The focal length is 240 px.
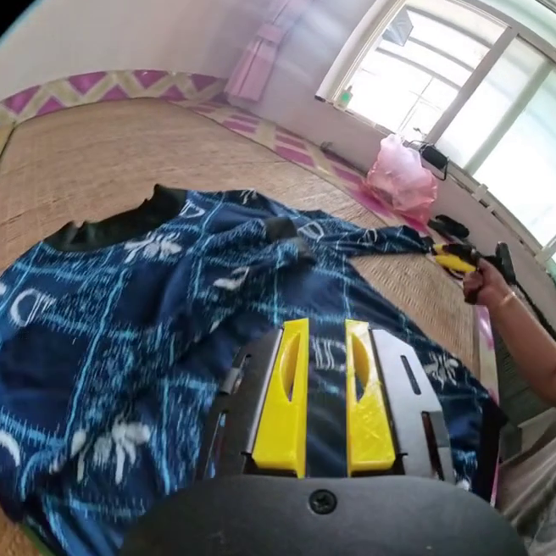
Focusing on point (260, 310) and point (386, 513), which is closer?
point (386, 513)

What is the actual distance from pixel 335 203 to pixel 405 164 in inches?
18.47

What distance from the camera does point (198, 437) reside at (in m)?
0.167

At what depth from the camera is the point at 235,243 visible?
1.113ft

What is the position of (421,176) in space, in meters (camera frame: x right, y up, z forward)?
(0.575, 0.455, 0.852)

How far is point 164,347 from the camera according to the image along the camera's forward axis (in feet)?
0.646

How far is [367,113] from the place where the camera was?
1269 mm

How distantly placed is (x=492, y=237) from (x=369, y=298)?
1199 mm

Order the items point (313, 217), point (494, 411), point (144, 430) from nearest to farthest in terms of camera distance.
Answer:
point (144, 430) < point (494, 411) < point (313, 217)

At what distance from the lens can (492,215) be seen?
3.093 feet

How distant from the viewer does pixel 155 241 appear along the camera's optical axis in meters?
0.310

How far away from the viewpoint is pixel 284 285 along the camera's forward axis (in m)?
0.333

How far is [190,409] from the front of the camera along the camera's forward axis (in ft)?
0.595

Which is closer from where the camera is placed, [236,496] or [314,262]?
[236,496]

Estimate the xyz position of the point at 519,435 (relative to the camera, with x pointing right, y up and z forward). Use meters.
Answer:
(1.784, -1.140, 0.892)

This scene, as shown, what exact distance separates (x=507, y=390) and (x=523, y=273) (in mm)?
787

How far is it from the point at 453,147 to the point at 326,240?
128.2 centimetres

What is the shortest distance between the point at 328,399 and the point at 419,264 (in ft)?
1.742

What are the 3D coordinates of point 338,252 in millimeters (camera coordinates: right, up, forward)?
(111, 50, 438)

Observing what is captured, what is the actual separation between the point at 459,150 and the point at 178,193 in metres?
1.477

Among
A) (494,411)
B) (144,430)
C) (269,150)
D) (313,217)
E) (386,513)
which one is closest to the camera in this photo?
(386,513)

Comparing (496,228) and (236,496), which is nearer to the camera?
(236,496)

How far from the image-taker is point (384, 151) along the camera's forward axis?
875 millimetres
